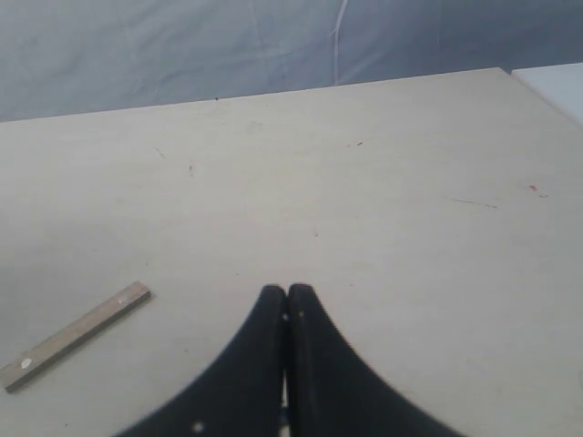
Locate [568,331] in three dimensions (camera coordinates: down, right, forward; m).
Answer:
(0.090, 0.189, 0.308)

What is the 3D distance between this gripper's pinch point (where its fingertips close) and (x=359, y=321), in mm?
220

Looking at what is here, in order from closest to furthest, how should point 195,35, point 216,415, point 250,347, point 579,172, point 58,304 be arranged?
point 216,415 → point 250,347 → point 58,304 → point 579,172 → point 195,35

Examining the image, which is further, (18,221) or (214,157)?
(214,157)

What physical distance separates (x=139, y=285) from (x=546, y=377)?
29.6 cm

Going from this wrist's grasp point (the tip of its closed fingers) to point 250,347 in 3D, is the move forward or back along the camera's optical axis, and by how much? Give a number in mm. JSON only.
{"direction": "back", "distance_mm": 36}

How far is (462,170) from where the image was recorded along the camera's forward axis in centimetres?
47.3

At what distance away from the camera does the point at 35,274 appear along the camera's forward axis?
0.392 m

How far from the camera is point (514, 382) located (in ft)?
0.924

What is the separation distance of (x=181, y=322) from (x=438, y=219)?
0.241 m

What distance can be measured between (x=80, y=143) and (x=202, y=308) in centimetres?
35.0

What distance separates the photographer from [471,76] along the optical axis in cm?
67.1

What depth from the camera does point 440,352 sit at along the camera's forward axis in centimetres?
30.2

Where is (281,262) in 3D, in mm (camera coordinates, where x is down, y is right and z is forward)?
(53, -8, 381)

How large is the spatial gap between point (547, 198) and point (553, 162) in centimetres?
7.0

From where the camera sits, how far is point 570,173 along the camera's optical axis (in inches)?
17.92

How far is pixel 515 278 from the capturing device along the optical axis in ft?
1.149

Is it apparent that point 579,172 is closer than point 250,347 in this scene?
No

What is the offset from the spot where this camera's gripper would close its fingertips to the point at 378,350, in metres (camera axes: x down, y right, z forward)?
(0.070, 0.060, 0.187)

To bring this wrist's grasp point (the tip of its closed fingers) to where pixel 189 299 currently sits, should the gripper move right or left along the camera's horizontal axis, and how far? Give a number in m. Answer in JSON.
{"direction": "left", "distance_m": 0.079}

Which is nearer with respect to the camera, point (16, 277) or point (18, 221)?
point (16, 277)

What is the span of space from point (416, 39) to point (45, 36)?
59.7cm

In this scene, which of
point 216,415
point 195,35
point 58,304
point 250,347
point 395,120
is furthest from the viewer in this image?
point 195,35

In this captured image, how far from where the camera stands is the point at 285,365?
0.309ft

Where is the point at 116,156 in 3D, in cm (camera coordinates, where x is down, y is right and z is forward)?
(-5.4, -21.3, 55.1)

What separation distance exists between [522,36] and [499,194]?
46.0 cm

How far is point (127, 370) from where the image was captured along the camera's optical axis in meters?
0.309
